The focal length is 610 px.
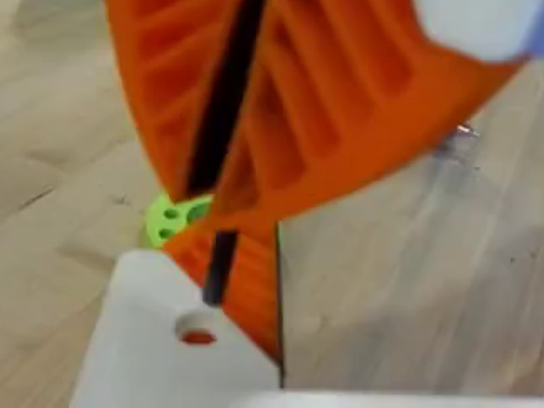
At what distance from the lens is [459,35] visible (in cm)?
8.9

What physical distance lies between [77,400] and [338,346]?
0.236 meters

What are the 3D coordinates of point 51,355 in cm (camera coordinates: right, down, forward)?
(-11.5, 7.9, 32.3)

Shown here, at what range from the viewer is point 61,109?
0.505 meters

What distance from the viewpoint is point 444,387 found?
0.348 meters

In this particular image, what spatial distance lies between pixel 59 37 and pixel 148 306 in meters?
0.518

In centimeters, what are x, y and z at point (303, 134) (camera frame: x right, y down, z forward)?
(0.6, -1.3, 11.5)

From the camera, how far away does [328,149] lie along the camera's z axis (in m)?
0.114

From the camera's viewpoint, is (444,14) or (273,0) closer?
(444,14)

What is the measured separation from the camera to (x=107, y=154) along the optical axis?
0.468 m

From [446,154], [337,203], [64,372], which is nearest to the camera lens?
[64,372]

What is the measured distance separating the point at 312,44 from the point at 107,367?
9.1 cm

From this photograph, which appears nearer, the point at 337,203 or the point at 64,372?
the point at 64,372

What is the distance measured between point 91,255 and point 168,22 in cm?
27.9

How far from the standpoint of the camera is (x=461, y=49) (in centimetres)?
9.1

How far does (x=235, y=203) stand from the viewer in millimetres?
130

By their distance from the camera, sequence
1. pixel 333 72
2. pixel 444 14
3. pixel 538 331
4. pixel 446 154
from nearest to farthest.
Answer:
pixel 444 14 → pixel 333 72 → pixel 538 331 → pixel 446 154

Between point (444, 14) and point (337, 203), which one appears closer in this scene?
point (444, 14)

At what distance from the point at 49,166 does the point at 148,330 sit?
1.060 ft

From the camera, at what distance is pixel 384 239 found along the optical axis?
17.33 inches

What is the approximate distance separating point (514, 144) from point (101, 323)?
20.97 inches

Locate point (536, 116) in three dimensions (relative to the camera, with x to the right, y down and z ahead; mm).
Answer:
(283, -94, 646)

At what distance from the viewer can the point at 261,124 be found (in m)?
0.122
